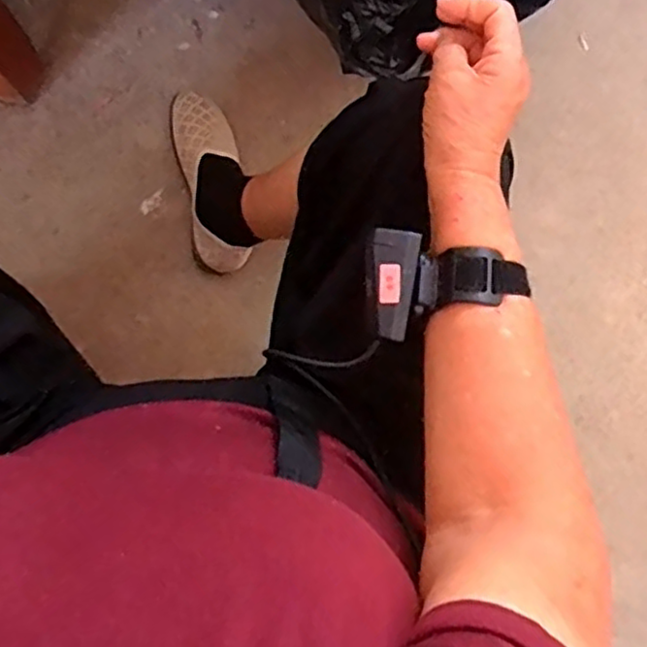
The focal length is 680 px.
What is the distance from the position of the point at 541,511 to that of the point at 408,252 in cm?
16.3

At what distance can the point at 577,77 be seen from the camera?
3.059 feet

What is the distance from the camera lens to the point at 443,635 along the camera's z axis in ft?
0.93

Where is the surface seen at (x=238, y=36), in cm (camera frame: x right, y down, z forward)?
(-12.3, -41.2, 92.6)

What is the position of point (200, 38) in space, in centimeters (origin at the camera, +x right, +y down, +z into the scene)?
(-17.7, -40.9, 92.6)

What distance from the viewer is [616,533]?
0.88 m

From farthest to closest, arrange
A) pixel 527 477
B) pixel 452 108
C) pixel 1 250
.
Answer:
pixel 1 250 > pixel 452 108 > pixel 527 477

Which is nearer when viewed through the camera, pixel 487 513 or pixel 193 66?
pixel 487 513

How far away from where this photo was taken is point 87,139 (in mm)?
913

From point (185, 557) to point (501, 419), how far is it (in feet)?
0.57

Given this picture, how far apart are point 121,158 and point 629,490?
2.573 ft

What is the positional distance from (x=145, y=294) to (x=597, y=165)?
64.2 cm

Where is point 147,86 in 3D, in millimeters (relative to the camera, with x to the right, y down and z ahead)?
(-246, -332, 916)

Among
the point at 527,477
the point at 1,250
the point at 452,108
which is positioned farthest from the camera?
the point at 1,250

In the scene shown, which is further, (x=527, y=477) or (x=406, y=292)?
(x=406, y=292)

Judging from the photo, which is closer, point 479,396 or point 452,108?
point 479,396

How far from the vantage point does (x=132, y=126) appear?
0.91m

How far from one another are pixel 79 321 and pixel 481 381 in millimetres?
635

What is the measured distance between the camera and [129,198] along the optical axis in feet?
2.92

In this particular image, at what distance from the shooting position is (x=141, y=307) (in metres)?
0.89

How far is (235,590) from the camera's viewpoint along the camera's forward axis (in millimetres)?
275

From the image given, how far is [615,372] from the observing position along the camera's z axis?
2.936ft

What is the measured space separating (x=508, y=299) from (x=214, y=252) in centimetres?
49.3
